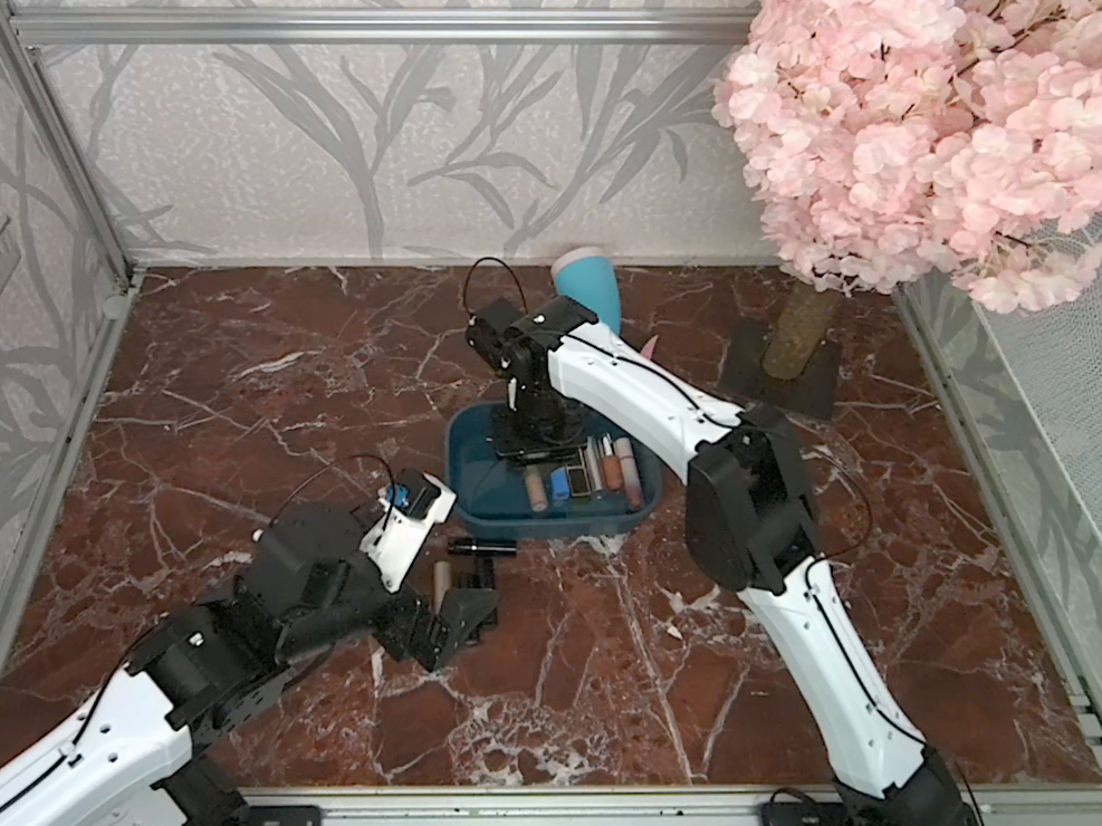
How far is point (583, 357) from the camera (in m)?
0.72
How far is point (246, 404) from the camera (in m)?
1.08
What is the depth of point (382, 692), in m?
0.84
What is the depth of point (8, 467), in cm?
99.8
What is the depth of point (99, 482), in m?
1.00
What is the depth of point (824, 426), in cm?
105.3
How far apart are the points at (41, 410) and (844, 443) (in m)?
1.03
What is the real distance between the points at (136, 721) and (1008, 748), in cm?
83.1
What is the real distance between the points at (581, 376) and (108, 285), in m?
0.86
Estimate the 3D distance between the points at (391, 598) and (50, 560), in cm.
50.3
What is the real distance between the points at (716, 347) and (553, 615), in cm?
45.2
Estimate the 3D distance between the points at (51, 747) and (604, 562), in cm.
60.0
